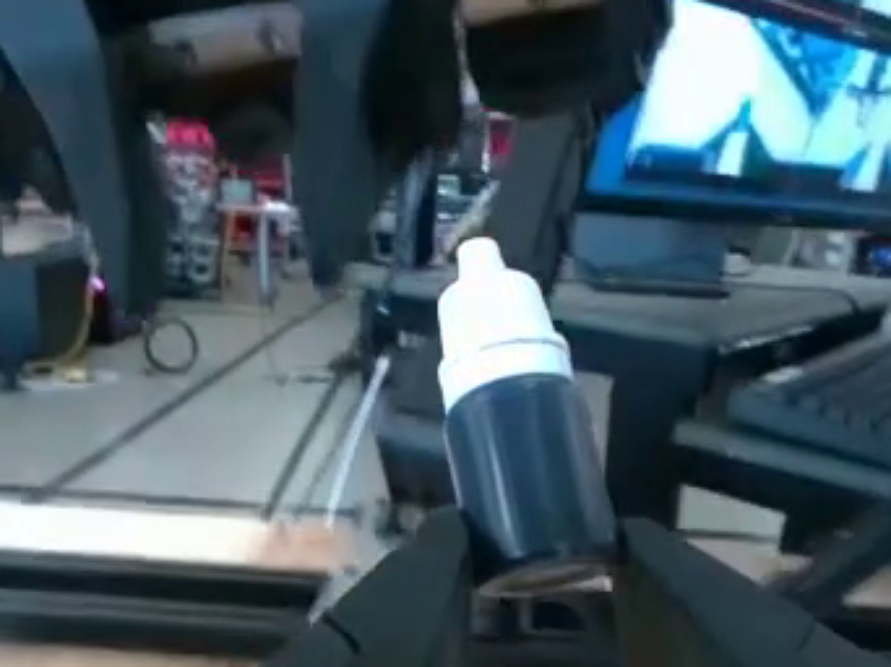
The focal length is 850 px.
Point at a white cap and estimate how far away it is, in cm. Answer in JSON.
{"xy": [501, 342], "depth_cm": 10.6}
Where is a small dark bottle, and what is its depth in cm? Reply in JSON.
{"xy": [524, 462], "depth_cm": 9.9}
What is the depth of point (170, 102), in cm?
19.5
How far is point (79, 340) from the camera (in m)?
4.315
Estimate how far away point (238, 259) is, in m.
5.579
